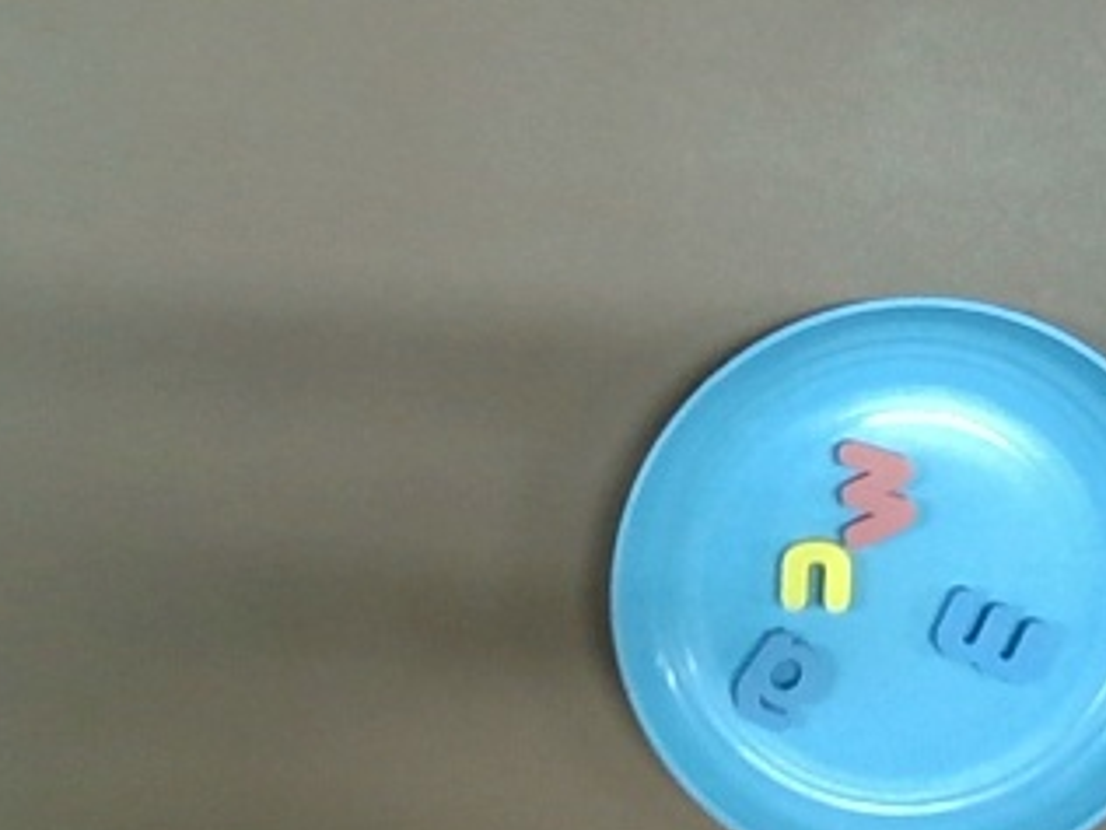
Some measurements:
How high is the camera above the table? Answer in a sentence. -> The camera is 45.2 cm above the table.
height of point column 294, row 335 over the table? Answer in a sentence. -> Point column 294, row 335 is 0.0 cm above the table.
